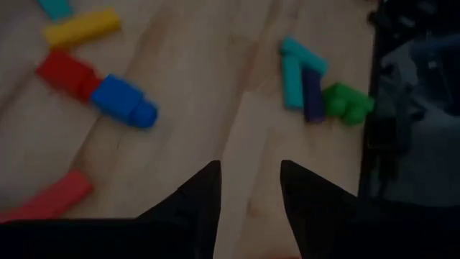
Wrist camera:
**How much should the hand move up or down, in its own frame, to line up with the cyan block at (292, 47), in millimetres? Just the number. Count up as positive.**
55

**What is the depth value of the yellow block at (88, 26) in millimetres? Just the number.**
249

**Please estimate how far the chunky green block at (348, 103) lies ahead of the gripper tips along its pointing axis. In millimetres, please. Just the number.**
218

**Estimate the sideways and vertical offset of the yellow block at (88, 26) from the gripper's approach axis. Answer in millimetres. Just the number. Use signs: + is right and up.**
(-165, 77)

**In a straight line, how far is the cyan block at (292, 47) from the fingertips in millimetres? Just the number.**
273

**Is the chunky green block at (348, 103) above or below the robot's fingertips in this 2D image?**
above

